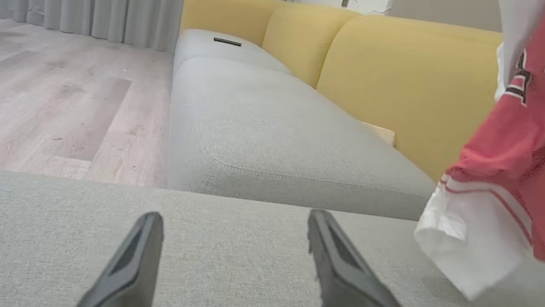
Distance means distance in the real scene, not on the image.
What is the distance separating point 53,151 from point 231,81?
65.3 cm

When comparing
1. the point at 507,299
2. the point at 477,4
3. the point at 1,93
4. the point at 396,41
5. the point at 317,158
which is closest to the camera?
the point at 507,299

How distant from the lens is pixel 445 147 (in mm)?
933

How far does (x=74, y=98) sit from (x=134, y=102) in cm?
29.9

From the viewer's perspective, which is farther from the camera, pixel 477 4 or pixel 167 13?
pixel 167 13

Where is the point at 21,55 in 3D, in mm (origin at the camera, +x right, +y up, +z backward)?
(-1571, 623, -2199)

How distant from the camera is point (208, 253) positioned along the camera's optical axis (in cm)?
32.8

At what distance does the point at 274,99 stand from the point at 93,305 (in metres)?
0.998

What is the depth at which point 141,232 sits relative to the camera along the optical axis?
9.0 centimetres

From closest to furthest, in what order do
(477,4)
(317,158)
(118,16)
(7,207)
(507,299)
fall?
(7,207) → (507,299) → (317,158) → (477,4) → (118,16)

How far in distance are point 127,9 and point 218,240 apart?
142.15 inches

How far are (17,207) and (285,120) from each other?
63.0 cm

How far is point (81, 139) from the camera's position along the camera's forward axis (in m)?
1.332

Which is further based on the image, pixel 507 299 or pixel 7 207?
pixel 507 299

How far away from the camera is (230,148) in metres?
0.695

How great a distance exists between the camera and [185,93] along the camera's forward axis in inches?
44.27

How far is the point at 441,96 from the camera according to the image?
0.986 meters

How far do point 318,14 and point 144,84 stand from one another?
1.128 meters

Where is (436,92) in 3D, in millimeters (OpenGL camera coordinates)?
(417, 153, -1006)

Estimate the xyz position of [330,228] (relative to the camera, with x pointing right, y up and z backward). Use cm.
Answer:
(1.5, -2.0, -9.7)

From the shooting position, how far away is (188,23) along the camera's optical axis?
9.266 ft

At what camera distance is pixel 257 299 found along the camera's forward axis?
28.7 cm

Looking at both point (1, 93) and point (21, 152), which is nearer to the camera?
point (21, 152)
